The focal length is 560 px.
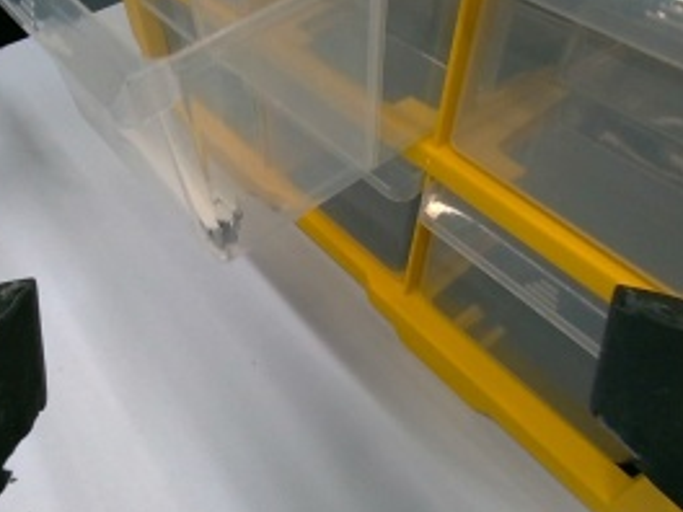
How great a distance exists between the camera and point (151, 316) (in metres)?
0.31

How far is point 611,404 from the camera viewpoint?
0.09 m

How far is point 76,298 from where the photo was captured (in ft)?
1.03

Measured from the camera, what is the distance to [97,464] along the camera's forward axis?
255mm

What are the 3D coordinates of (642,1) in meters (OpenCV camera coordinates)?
(0.069, -0.059, 0.141)

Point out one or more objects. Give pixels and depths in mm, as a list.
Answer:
- pulled-out drawer [192, 89]: 132 mm

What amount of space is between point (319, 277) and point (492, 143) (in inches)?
5.94

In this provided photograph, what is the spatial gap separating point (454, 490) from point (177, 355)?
0.493 ft

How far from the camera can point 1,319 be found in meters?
0.07

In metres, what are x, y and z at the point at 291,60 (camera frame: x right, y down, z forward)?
(-0.014, -0.052, 0.150)

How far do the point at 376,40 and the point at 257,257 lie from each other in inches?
7.49

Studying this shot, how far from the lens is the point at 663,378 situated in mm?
83

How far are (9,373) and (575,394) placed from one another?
223mm

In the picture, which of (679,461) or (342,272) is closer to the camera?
(679,461)

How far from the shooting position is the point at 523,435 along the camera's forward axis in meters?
0.26

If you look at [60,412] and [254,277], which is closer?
[60,412]

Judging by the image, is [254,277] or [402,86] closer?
[402,86]

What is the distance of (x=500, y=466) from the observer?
26.5 centimetres
